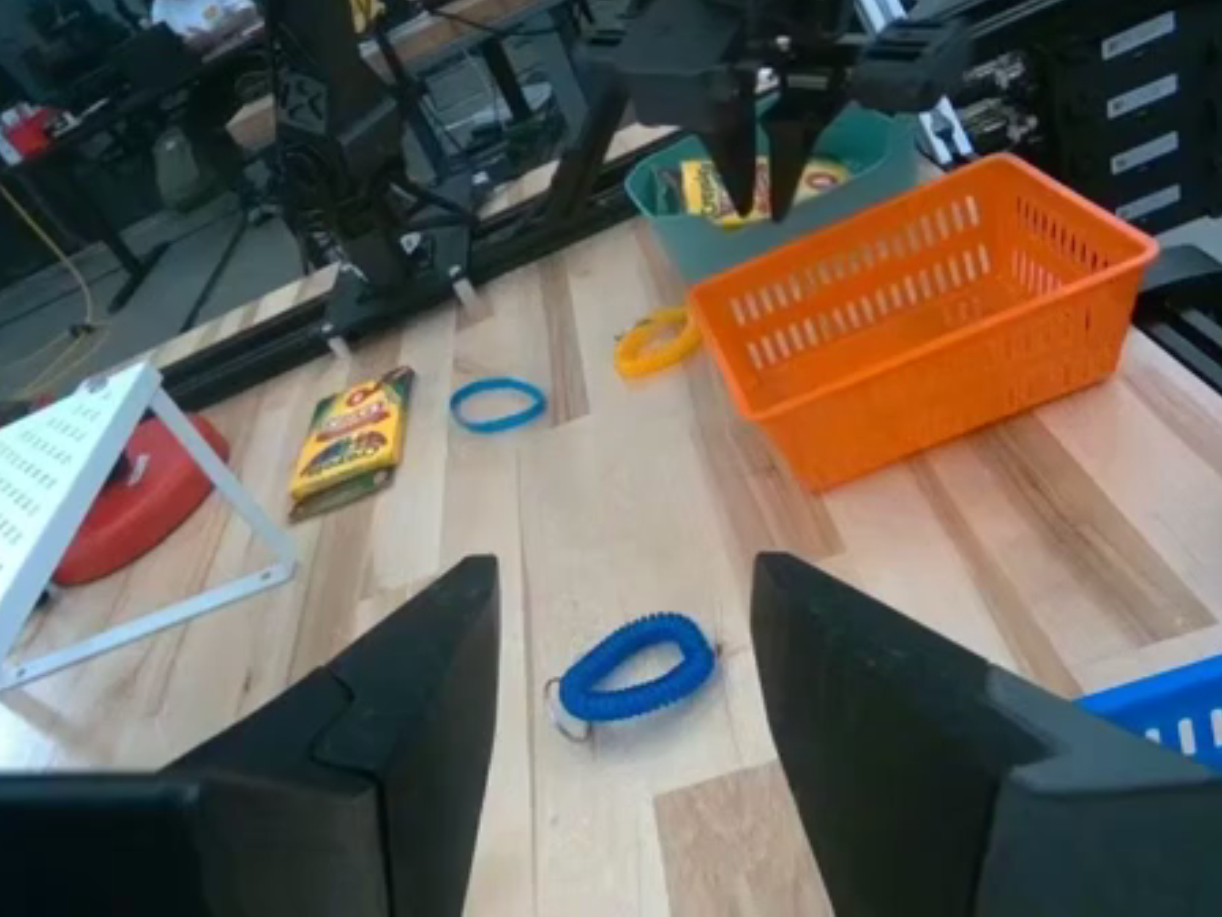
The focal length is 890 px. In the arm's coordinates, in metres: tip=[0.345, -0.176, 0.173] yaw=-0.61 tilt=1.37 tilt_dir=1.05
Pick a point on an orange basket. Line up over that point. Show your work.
Orange basket: pixel (958, 274)
Going straight down, the gripper lands: below the image
Gap right in the image ≈ 0.129 m
Gap up in the image ≈ 0.304 m
Image right, in the arm's axes = (cos(yaw), sin(yaw)) = (cos(-0.61), sin(-0.61)) = (0.820, -0.573)
Image up, in the arm's axes = (-sin(yaw), cos(yaw)) = (0.573, 0.820)
Move = gap right * image right + gap up * image up = 0.129 * (0.820, -0.573) + 0.304 * (0.573, 0.820) = (0.280, 0.175) m
Target = tip + move = (0.345, -0.176) + (0.280, 0.175) = (0.625, -0.001) m
Distance to move = sqrt(0.280^2 + 0.175^2) = 0.330 m
Lined up to begin with (within 0.02 m)? 0.330 >= 0.02, so no
